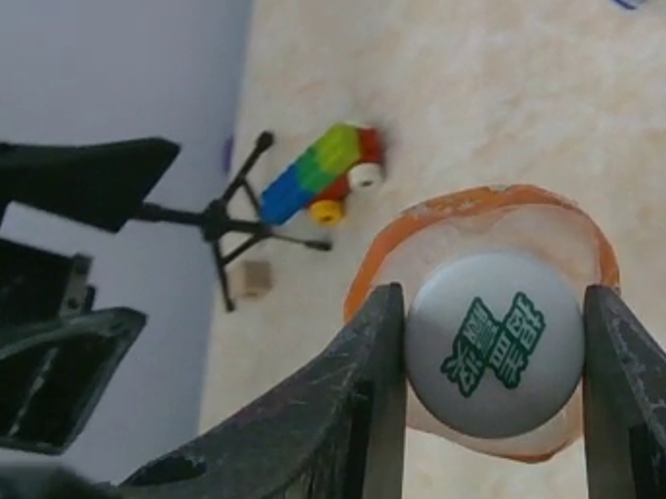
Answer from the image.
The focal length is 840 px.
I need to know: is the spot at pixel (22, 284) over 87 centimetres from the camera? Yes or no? No
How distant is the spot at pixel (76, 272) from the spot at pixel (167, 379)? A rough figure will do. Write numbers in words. Fifty-seven centimetres
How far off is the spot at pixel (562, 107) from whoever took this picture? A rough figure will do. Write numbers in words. Fifty-six centimetres
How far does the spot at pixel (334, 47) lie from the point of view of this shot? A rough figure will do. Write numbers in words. Eighty-four centimetres
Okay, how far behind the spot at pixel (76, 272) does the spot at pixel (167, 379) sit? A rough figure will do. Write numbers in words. Fifty-six centimetres
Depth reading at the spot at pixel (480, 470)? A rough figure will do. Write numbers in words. Eight centimetres
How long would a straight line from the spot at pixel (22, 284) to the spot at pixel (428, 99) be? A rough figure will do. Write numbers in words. Thirty-seven centimetres
